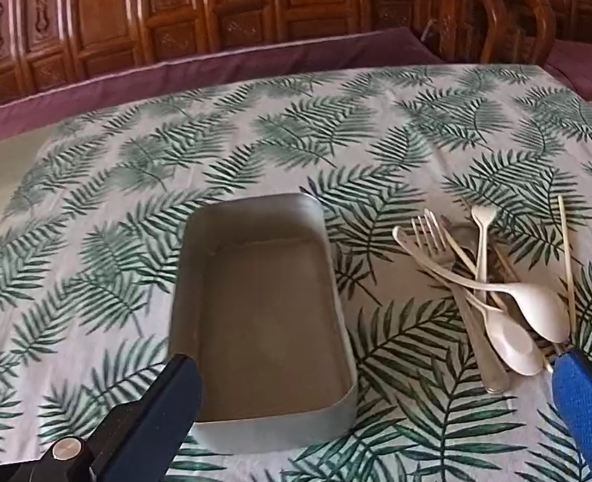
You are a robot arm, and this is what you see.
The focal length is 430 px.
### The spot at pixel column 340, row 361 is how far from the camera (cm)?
approx. 31.3 centimetres

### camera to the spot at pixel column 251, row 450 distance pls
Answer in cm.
approx. 26.7 centimetres

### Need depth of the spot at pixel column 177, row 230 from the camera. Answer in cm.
approx. 45.4 centimetres

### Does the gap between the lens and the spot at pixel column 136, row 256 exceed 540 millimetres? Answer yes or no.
no

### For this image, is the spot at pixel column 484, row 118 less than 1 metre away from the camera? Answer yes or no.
yes

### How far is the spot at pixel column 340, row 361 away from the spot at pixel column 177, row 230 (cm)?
approx. 23.6 centimetres

